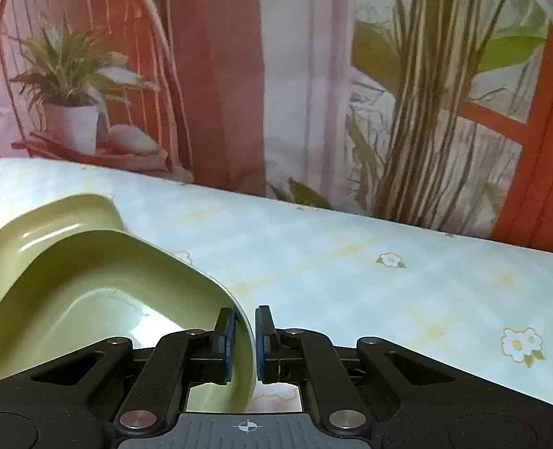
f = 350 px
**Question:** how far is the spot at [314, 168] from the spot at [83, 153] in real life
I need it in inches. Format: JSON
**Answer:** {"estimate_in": 15}

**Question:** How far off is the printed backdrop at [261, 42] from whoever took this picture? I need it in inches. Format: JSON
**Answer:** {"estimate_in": 13}

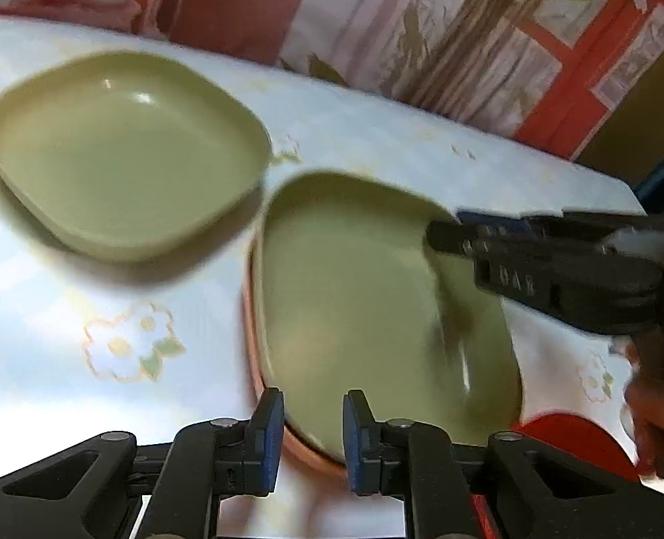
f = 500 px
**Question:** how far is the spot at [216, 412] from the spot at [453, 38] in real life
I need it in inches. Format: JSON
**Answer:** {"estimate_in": 17}

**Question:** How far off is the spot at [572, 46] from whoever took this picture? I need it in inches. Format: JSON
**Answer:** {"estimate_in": 18}

